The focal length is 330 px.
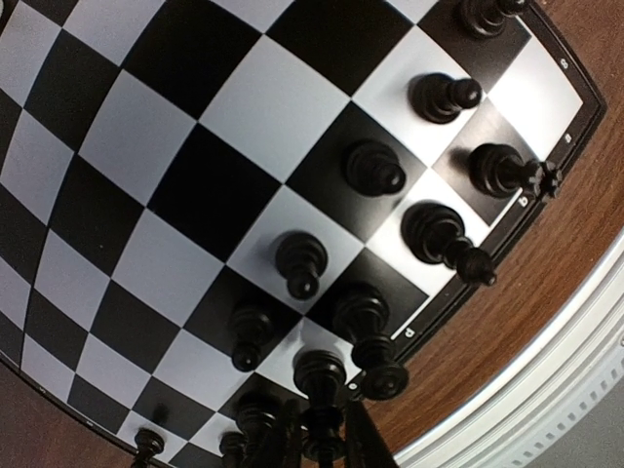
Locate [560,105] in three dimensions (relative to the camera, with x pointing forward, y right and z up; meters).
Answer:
(0.089, 0.086, 0.049)

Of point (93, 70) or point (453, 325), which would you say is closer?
point (93, 70)

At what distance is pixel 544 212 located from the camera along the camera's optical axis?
12.0cm

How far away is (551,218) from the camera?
12.1cm

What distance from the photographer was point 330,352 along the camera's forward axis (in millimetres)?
112

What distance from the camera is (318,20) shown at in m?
0.079

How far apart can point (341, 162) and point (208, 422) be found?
0.121 meters

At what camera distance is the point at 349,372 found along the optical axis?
0.118m

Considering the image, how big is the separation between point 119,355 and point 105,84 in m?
0.101

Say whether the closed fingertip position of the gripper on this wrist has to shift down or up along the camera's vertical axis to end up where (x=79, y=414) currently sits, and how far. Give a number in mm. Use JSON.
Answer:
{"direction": "down", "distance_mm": 37}

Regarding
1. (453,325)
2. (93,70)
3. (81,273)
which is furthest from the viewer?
(453,325)

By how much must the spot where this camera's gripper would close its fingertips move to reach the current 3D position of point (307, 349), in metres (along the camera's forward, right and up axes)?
(0.020, -0.006, 0.015)

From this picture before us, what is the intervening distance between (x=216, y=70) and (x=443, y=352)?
144mm

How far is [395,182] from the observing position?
8.6 cm

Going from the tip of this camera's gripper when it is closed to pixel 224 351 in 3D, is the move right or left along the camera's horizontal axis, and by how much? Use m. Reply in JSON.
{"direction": "left", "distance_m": 0.036}

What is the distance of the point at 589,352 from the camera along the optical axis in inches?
5.95

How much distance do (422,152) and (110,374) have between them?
5.88 inches

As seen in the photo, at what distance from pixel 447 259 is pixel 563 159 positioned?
0.067 meters

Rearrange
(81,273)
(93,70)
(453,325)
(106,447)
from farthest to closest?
(106,447) → (453,325) → (81,273) → (93,70)

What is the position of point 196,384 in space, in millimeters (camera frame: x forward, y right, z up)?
(117, -50, -56)

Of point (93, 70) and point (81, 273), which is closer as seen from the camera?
point (93, 70)

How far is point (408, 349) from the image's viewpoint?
116mm

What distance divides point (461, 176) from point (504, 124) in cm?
2.4

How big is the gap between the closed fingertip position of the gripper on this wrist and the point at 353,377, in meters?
0.029

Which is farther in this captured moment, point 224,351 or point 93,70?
point 224,351

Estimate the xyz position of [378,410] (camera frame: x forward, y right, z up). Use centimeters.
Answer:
(15.0, 2.9, -8.4)

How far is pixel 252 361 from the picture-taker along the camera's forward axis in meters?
0.088
